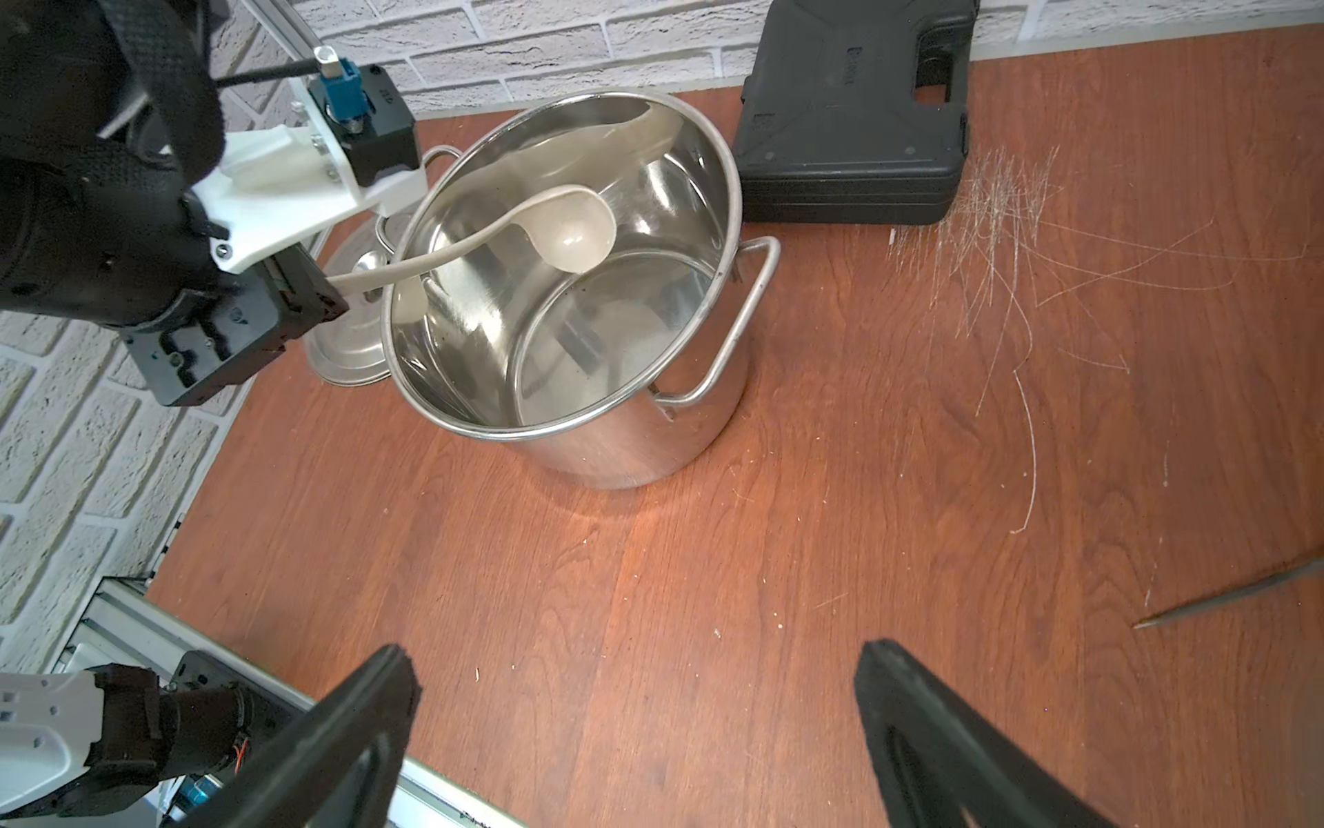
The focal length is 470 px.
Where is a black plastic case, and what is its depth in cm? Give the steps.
Position in the image: (852, 107)
Edge pixels: (743, 108), (968, 113)
Size in the image = √((968 - 743)² + (113 - 108)²) = 225 px
Physical size ≈ 18.5 cm
Distance from the camera = focal length × physical size / size in the image = 470 × 18.5 / 225 = 38.6 cm
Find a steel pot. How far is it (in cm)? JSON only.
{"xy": [730, 216], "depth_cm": 27.6}
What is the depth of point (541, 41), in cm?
59.3
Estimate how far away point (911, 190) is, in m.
0.38
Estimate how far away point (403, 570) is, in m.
0.45
